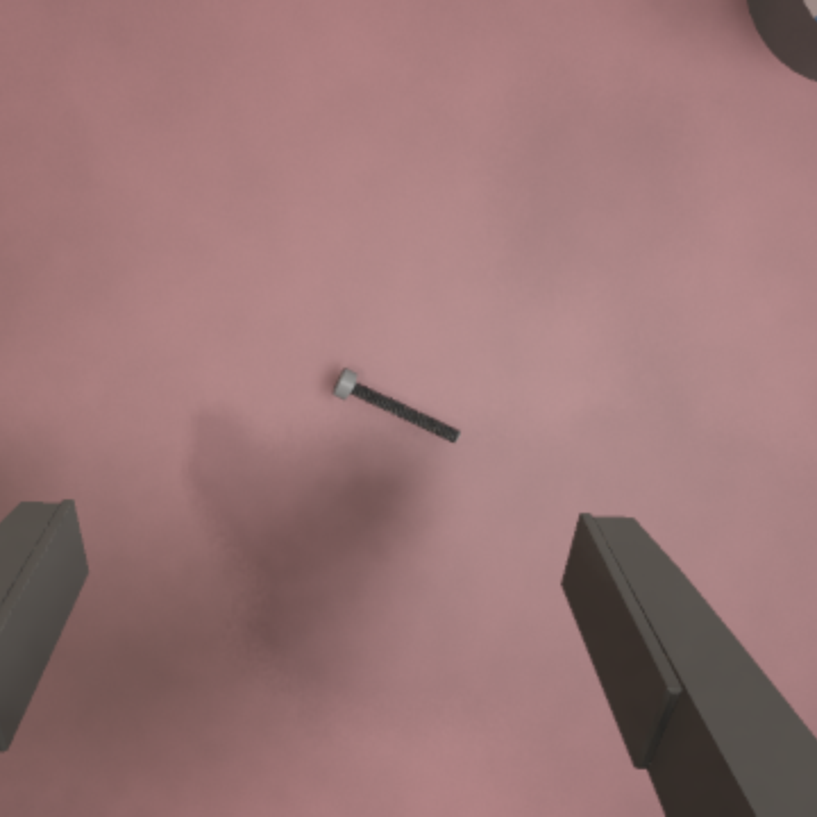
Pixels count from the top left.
Centering the tool tip on the bolt calls for a sideways translation of 1.5 centimeters to the right.
Centering the tool tip on the surface at (377, 595) calls for a sideways translation of 1.3 centimeters to the right.
For the fingers to point right at the surface at (377, 595), the wrist-cam view says move down.
The camera is separated from the bolt by 16.5 centimeters.
